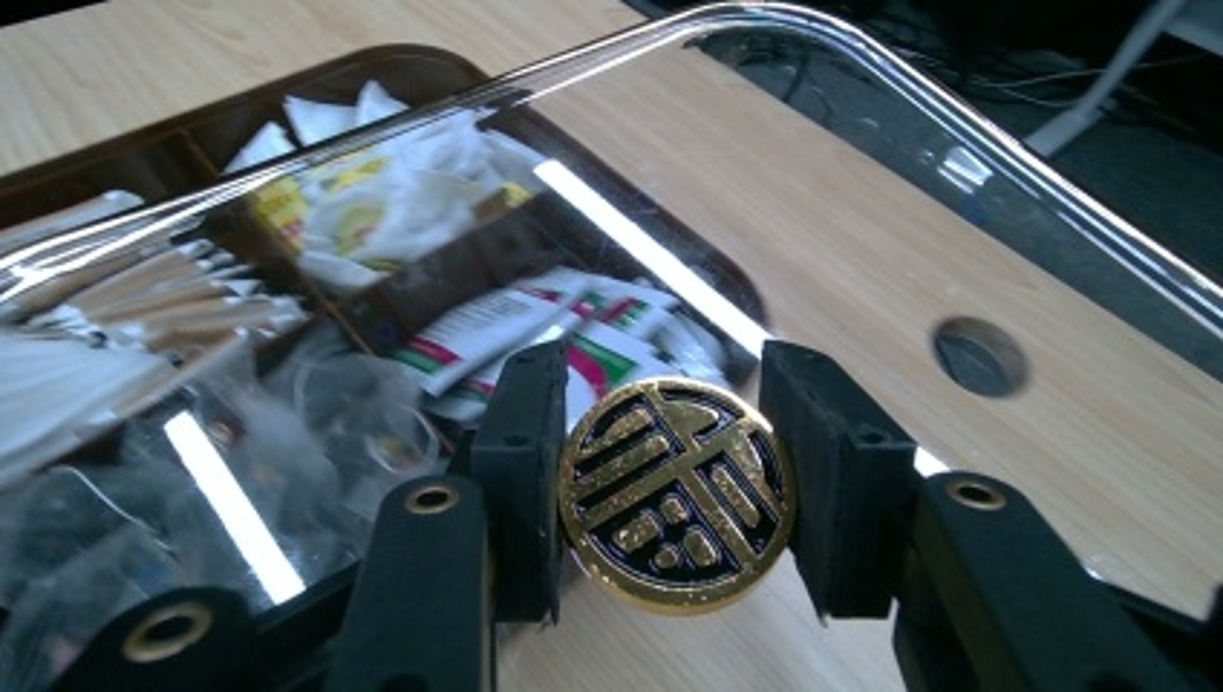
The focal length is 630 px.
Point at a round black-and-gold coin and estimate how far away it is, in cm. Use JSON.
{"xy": [676, 497], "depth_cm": 8.3}
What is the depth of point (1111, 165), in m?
1.466
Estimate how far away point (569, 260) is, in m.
0.282
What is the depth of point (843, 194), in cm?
37.4
